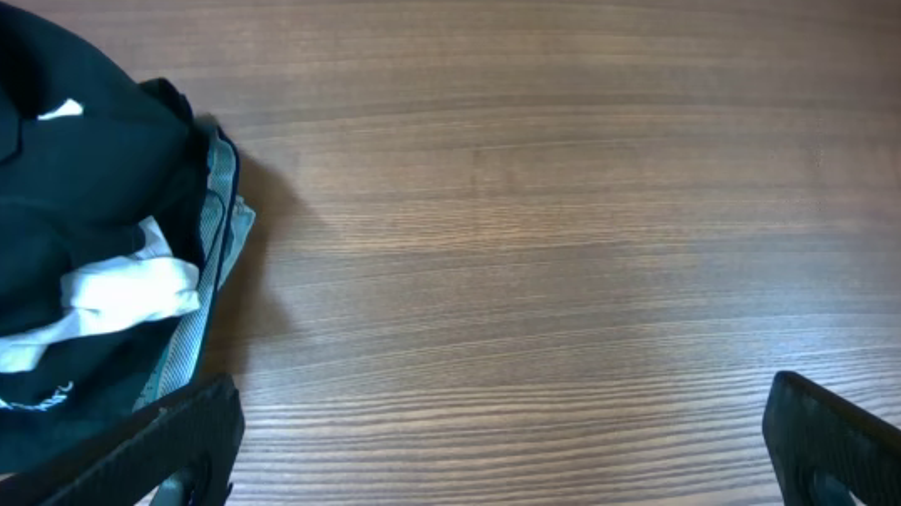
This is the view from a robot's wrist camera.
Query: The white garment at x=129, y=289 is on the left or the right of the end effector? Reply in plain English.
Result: The answer is left.
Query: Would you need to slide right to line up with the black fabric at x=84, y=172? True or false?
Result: false
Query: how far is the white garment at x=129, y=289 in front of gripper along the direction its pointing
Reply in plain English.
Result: Around 20.3 cm to go.
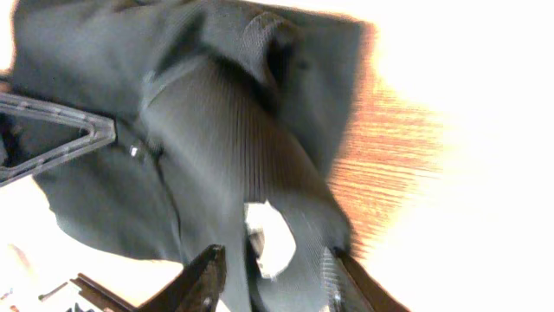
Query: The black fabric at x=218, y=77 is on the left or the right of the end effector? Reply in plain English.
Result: The answer is left.
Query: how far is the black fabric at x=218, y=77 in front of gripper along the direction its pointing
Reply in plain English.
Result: Around 6.5 cm to go.
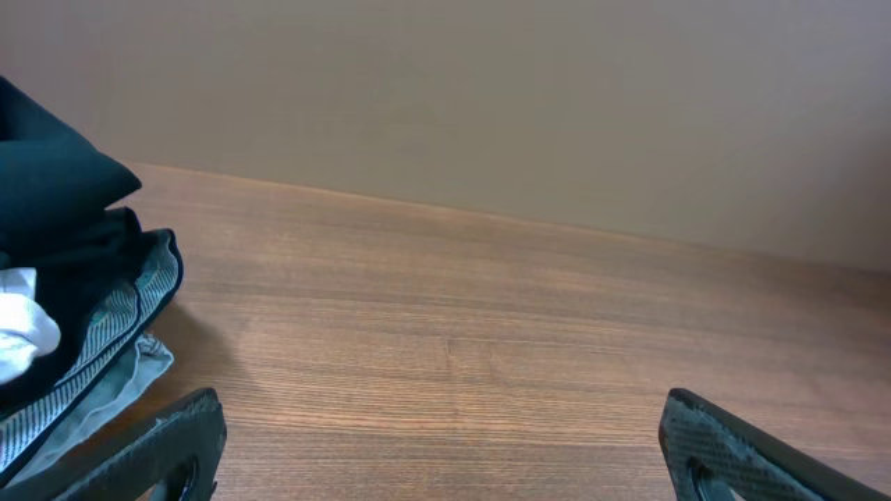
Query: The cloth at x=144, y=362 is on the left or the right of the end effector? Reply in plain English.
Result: The answer is left.
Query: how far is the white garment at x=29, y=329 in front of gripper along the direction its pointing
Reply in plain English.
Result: Around 7.2 cm to go.
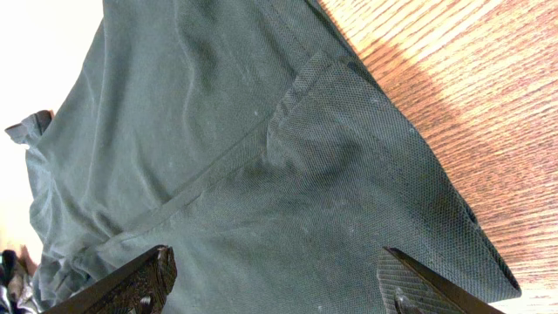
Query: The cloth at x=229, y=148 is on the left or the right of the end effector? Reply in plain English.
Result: The answer is left.
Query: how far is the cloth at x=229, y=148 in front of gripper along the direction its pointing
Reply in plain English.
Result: Around 10.6 cm to go.
